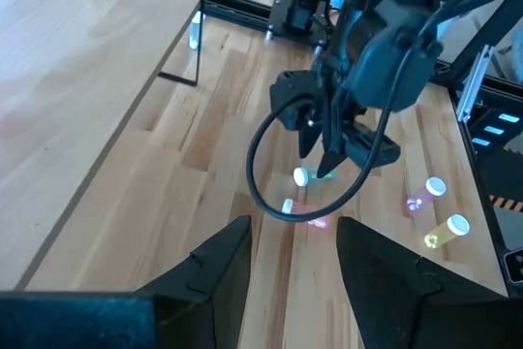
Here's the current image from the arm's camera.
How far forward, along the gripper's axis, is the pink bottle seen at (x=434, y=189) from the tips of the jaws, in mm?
Something like 306 millimeters.
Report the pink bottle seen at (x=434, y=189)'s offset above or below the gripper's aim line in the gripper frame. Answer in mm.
The gripper should go 109 millimeters down.
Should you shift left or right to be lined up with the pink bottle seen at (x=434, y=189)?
Going by the photo, right.
